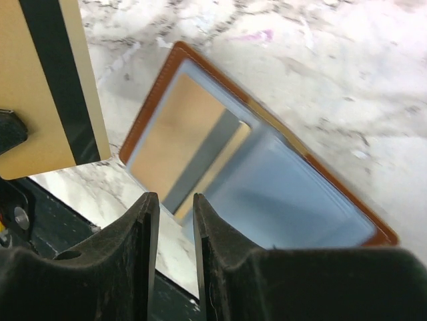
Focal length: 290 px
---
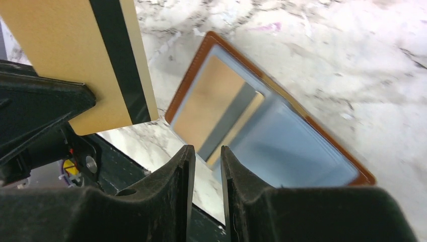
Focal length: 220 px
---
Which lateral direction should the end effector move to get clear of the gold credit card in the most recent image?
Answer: right
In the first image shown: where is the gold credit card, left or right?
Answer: left
